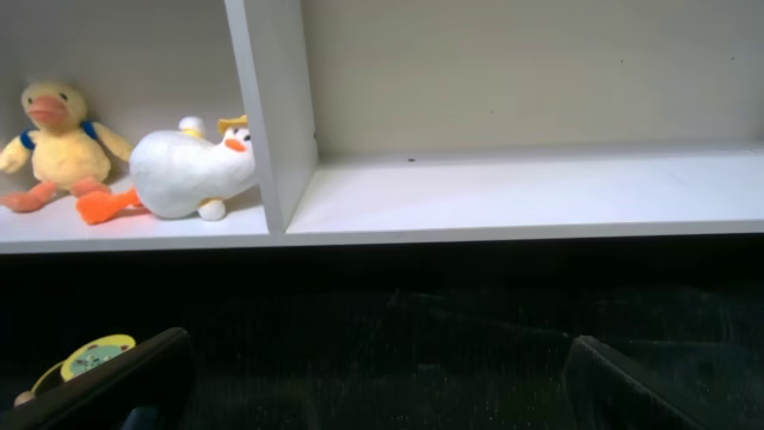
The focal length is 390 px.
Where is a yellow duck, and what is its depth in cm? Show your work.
Location: (54, 136)
Endpoints: (45, 204), (85, 100)
Size in the image = √((85 − 45)² + (204 − 100)²) = 111 px
Real size ≈ 11.2 cm
Distance from the camera = focal length × real size ÷ size in the image = 390 × 11.2 ÷ 111 = 39.4 cm
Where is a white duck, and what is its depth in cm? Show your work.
Location: (185, 173)
Endpoints: (165, 130), (167, 217)
Size in the image = √((167 − 165)² + (217 − 130)²) = 87 px
Real size ≈ 7.6 cm
Distance from the camera = focal length × real size ÷ size in the image = 390 × 7.6 ÷ 87 = 34.1 cm
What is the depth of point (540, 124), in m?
0.438
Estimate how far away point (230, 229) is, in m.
0.326
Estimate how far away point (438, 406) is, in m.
0.279
